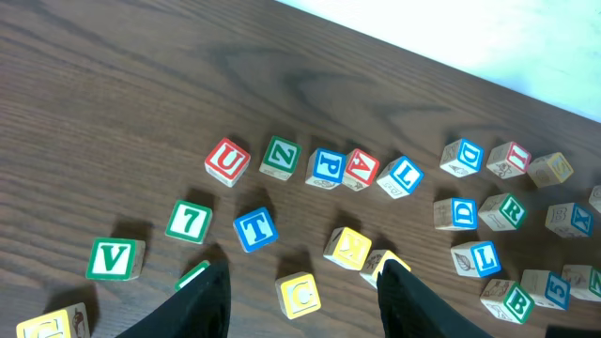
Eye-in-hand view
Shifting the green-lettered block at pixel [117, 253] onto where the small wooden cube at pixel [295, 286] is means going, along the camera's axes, 13.5 cm right, 3.4 cm down and 2.5 cm forward.
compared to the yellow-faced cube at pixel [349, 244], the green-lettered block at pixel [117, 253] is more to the left in this shot.
